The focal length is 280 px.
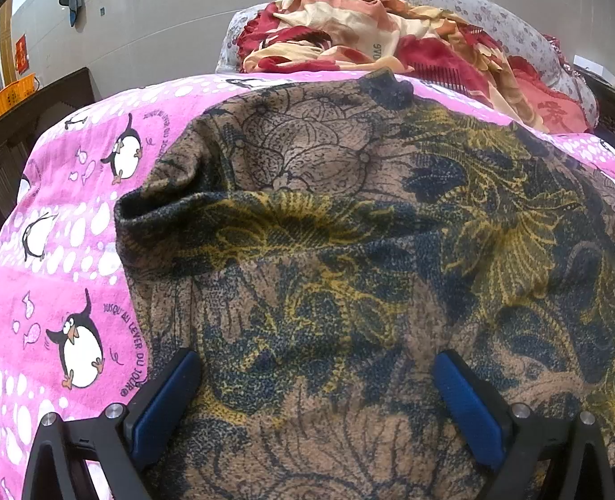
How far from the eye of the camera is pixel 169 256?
0.384ft

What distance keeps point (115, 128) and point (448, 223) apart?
239 millimetres

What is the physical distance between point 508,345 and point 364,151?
0.387 feet

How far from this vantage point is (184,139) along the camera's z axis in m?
0.12

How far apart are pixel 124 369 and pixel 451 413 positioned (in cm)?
14.4

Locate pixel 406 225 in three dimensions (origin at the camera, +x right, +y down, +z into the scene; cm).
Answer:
(4.4, -1.1, 11.8)

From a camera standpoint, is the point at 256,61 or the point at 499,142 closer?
the point at 499,142

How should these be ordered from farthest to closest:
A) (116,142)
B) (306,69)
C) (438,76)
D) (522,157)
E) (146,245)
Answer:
(438,76) → (306,69) → (116,142) → (522,157) → (146,245)

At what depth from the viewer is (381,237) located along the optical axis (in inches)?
4.62

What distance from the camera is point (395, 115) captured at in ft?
0.48

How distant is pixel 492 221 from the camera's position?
0.11 metres

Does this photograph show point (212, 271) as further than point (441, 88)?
No

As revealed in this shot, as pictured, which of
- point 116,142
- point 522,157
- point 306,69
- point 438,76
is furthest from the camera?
point 438,76

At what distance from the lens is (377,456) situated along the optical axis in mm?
70

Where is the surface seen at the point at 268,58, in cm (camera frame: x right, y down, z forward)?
(-4.8, -22.7, 26.5)

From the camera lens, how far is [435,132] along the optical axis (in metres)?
0.14

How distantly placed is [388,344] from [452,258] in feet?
0.15

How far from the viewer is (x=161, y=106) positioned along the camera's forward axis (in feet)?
0.52

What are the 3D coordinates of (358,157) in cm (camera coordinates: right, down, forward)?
(2.6, -4.9, 13.6)

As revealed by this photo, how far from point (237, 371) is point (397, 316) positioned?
2.57 inches

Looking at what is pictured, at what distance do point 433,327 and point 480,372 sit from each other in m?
0.03

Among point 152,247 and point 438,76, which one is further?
point 438,76

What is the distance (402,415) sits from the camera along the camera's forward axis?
0.08 m
